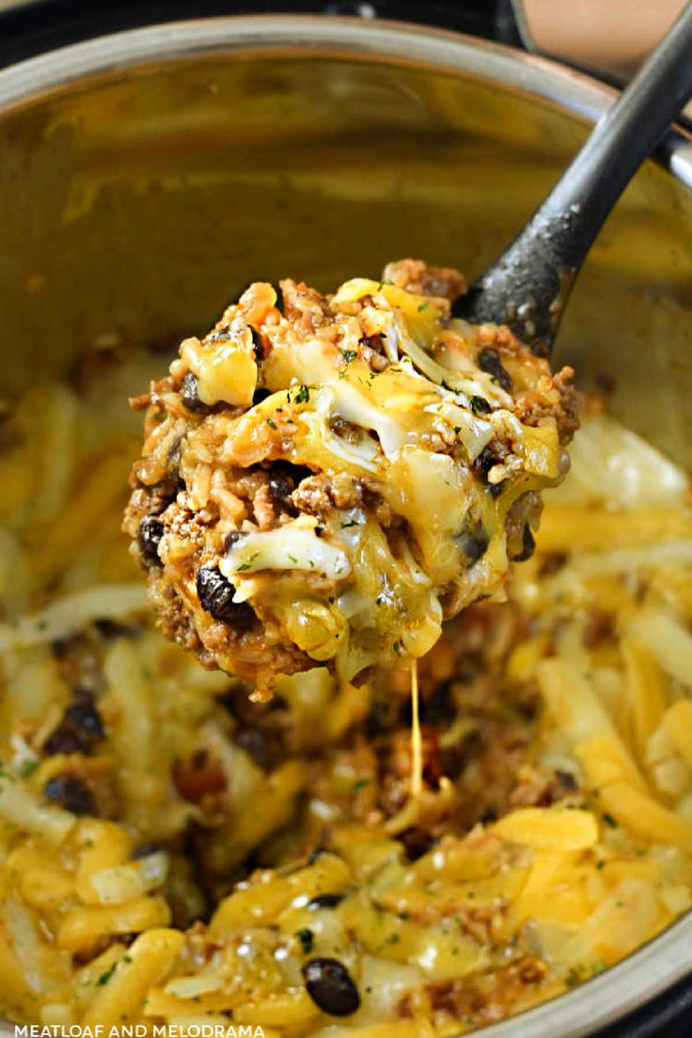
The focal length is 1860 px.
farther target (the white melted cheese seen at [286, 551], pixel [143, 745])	Pixel [143, 745].
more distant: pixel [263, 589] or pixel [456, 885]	Pixel [456, 885].
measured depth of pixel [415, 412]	15.7 inches.
